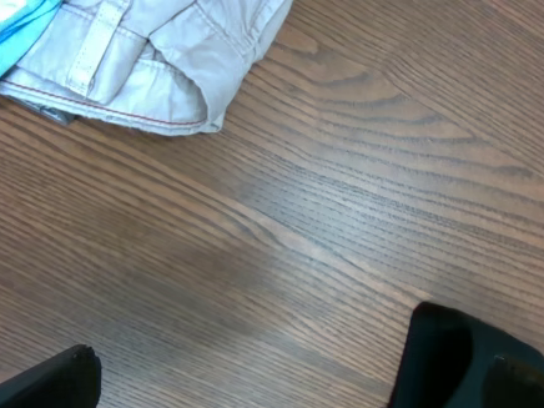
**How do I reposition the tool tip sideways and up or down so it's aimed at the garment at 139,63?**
Left: 0.08 m, up: 0.06 m.

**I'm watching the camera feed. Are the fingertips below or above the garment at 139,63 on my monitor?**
Below.

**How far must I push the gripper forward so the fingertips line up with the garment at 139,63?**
0.16 m.

